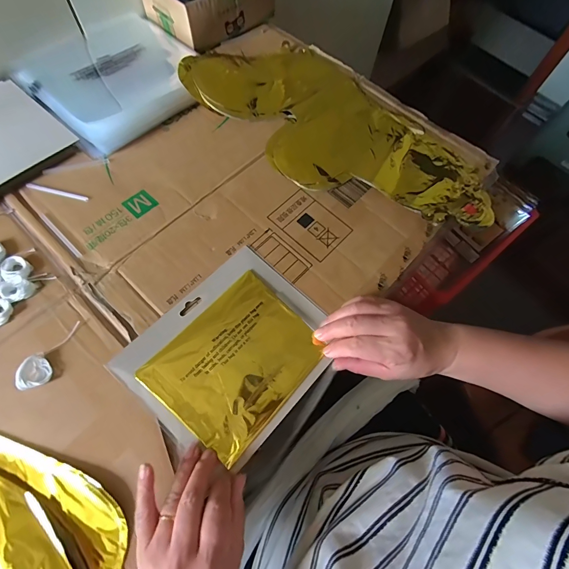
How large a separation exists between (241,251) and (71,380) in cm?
22.1

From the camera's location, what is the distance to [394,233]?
17.06 inches

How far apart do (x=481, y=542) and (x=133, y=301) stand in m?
0.36

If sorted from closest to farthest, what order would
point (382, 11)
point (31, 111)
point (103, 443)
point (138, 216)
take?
1. point (103, 443)
2. point (138, 216)
3. point (31, 111)
4. point (382, 11)

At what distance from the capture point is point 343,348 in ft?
1.10

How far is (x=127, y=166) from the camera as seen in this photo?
0.45 meters

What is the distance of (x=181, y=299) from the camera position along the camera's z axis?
0.38 meters

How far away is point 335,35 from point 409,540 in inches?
63.74

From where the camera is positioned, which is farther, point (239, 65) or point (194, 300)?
point (239, 65)

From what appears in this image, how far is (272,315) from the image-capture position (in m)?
0.37

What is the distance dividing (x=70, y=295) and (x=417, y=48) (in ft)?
5.24

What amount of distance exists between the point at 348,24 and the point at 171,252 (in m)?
1.37

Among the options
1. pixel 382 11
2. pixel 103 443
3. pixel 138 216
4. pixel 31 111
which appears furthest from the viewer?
pixel 382 11

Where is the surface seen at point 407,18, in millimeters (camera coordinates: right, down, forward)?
(461, -997, 1260)

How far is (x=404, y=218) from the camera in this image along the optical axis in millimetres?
440

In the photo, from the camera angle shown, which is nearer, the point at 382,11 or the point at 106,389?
the point at 106,389

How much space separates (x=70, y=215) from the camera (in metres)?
0.41

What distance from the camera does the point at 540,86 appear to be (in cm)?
191.5

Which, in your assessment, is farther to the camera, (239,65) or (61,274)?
(239,65)

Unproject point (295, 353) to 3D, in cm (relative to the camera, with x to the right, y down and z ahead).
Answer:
(1.2, 7.4, 36.0)

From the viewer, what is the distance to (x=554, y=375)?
325 mm

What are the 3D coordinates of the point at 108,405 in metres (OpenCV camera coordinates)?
(-0.170, 0.117, 0.324)

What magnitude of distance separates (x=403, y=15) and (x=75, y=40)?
3.976 ft
